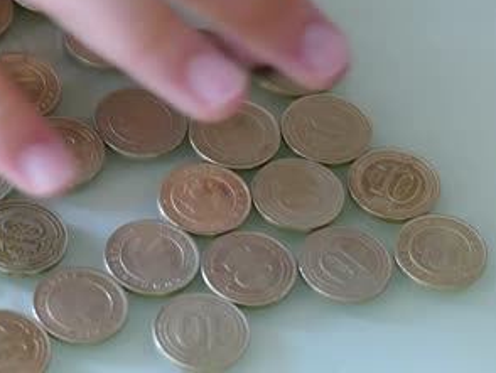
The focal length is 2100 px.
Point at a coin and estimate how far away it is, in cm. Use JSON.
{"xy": [152, 257], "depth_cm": 41.9}
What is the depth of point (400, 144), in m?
0.451
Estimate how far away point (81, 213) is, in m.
0.426
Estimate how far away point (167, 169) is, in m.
0.437
